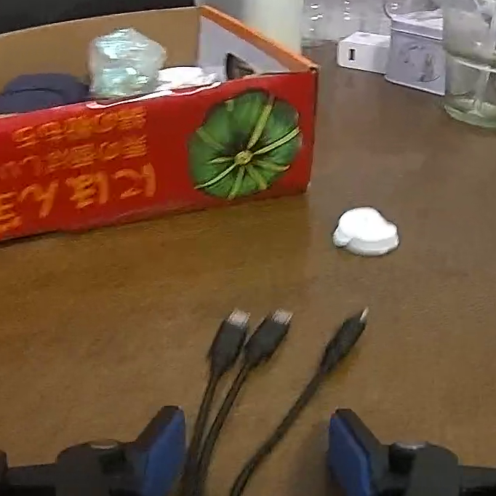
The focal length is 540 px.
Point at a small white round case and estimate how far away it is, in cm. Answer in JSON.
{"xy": [366, 232], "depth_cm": 25.1}
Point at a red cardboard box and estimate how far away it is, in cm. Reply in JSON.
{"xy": [12, 194], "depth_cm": 23.4}
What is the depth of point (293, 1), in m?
0.46
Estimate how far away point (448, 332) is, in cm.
21.2
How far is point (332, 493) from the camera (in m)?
0.15
